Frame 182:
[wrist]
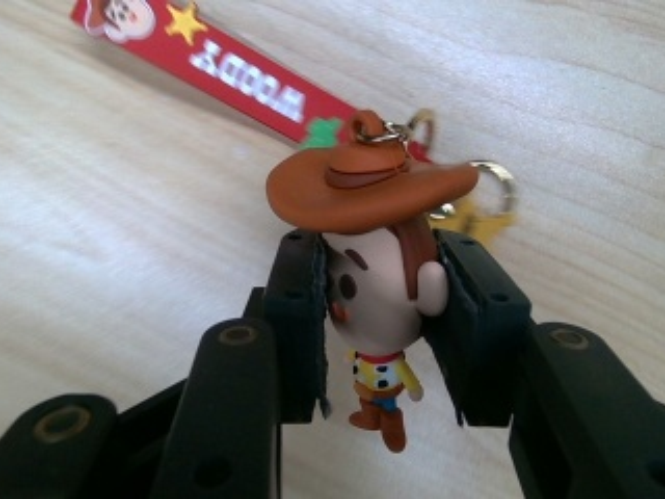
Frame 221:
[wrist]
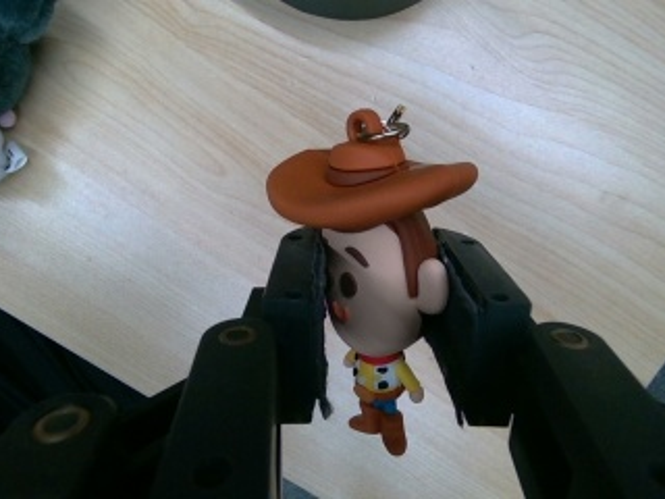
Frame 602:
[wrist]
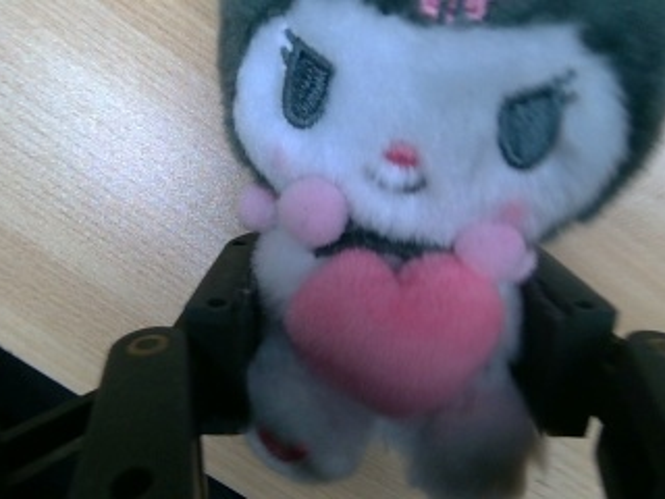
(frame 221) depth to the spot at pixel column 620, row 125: 248 mm.
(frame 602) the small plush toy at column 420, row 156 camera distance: 66 mm.
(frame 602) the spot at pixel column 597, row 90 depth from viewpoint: 61 mm.
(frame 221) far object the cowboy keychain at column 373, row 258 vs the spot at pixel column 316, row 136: The spot at pixel column 316, row 136.
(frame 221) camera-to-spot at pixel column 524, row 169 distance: 251 mm.
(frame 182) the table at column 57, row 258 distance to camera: 139 mm.
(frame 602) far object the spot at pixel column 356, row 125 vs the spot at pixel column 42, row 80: The spot at pixel column 42, row 80.
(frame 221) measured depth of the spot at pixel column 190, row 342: 263 mm.
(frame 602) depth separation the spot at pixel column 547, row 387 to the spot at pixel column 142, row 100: 35 mm.
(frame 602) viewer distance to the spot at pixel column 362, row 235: 71 mm.
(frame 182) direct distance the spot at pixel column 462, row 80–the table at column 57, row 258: 135 mm.
